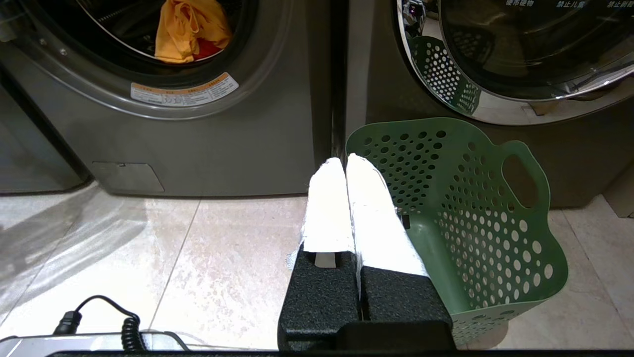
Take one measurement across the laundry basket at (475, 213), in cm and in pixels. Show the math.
True span ≈ 39.1 cm
Edges: (420, 119), (531, 308)
Apparent span = √((531 - 420)² + (308 - 119)²) = 219 px
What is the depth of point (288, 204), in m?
0.949
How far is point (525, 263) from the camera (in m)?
0.527
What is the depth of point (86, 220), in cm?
94.1
